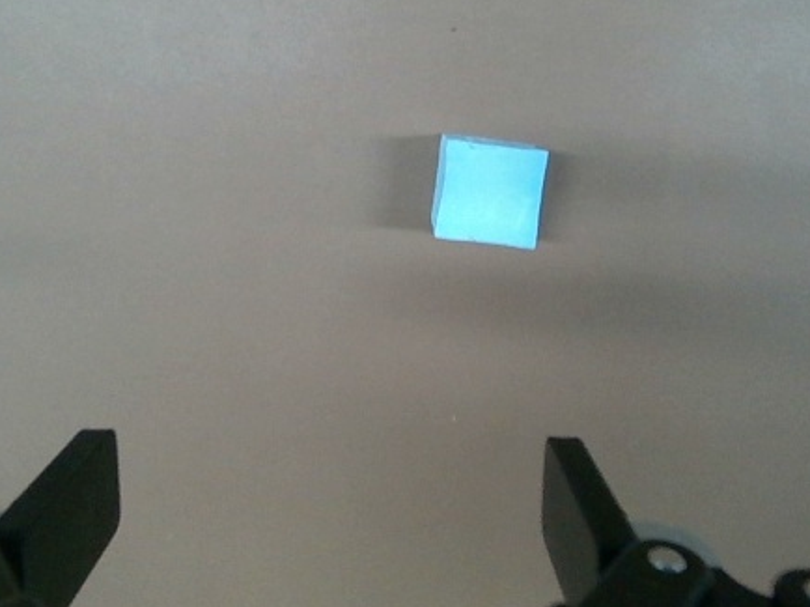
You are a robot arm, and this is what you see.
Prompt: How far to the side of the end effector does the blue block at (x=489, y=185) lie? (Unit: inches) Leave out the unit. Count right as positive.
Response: 3

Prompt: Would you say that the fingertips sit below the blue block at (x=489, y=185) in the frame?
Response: yes

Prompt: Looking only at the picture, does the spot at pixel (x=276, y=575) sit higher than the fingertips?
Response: no

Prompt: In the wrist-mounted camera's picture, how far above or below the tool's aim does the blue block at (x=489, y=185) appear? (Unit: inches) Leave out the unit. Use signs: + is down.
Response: -2

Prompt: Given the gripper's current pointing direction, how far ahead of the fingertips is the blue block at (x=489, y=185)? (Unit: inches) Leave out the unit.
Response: 11

